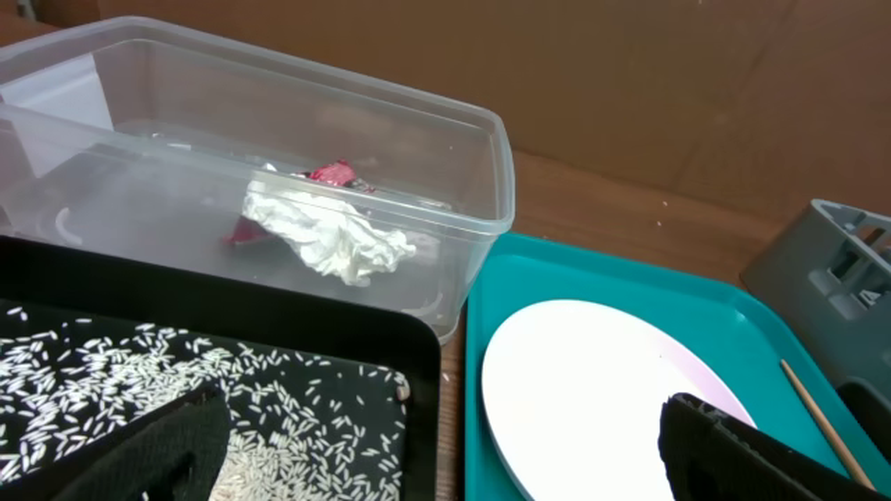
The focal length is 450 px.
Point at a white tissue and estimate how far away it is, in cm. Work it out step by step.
Position in the image: (341, 248)
Endpoints: (247, 192), (394, 270)
Size in pixels = √((394 - 247)² + (270 - 192)²) = 166 px
Actual size ≈ 9.3 cm
Depth = focal length × actual size / size in pixels = 450 × 9.3 / 166 = 25.2 cm
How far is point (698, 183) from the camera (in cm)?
61.8
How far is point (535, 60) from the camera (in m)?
0.544
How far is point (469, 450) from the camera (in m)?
0.244
